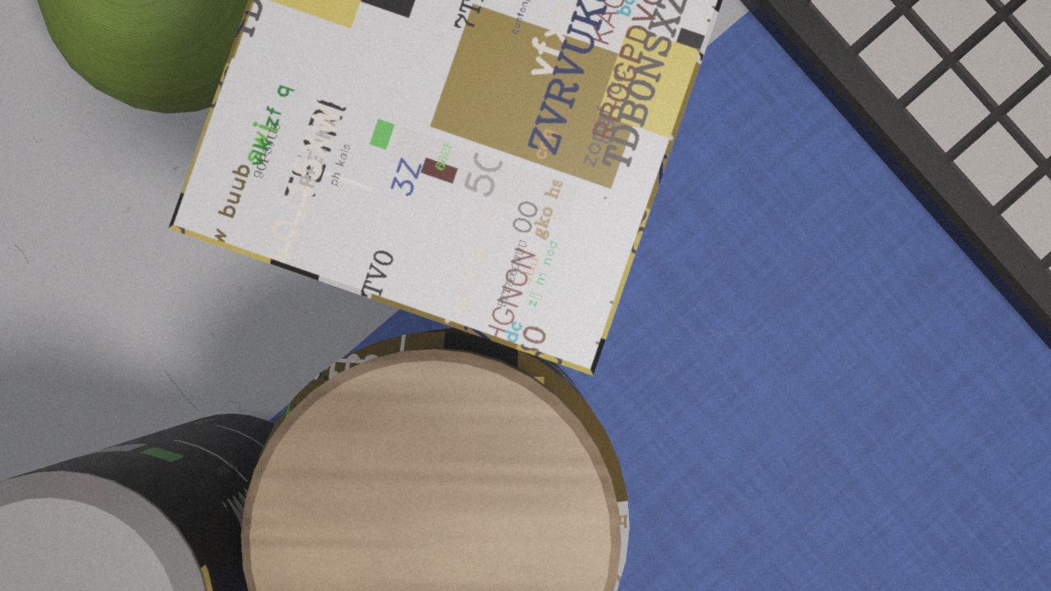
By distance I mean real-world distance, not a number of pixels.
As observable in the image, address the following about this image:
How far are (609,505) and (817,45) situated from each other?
164 mm

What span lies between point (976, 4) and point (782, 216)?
7.5 centimetres

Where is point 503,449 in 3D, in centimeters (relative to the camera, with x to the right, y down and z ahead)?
(-0.4, 2.8, 22.2)

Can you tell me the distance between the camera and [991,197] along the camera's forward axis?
32.7 centimetres

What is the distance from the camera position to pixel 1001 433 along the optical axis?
343 millimetres

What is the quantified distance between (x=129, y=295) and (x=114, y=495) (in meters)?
0.143

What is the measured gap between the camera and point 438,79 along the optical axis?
0.177 m

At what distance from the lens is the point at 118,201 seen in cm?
34.5

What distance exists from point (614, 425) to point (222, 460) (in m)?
0.118

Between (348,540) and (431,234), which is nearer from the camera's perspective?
(431,234)

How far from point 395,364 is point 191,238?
0.144m

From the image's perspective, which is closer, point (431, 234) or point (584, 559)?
point (431, 234)

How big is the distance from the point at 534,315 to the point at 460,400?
5.1 cm

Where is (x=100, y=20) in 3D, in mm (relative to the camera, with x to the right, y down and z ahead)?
(-100, -65, 290)

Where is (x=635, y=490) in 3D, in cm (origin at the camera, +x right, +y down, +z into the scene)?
(3.1, 5.4, 34.3)

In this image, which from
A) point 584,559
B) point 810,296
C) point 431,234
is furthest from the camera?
point 810,296

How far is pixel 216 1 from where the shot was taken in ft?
0.960

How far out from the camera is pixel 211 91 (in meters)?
0.309

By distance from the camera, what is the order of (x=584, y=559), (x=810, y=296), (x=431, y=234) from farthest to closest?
(x=810, y=296)
(x=584, y=559)
(x=431, y=234)

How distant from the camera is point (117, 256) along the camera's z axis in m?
0.345

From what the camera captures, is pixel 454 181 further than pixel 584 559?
No

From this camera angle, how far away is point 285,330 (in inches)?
13.55

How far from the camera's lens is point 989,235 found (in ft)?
1.082
